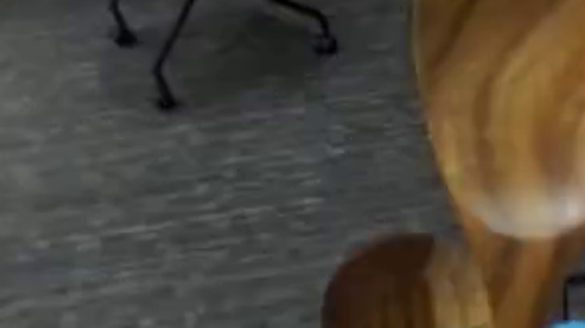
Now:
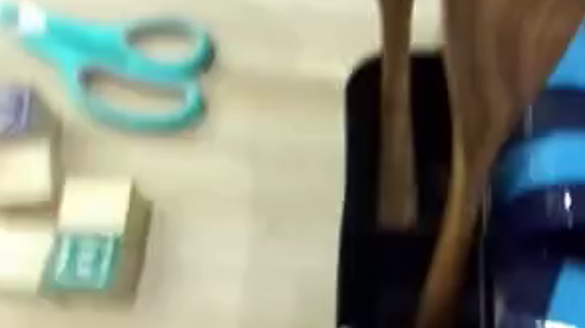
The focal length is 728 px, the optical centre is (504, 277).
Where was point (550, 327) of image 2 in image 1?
out of view
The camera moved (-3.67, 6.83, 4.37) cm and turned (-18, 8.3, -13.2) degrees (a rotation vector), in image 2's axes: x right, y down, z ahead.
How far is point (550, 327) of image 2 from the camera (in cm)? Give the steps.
Same point in image 1: out of view, so can't triangulate
Estimated depth ~ 30.5 cm
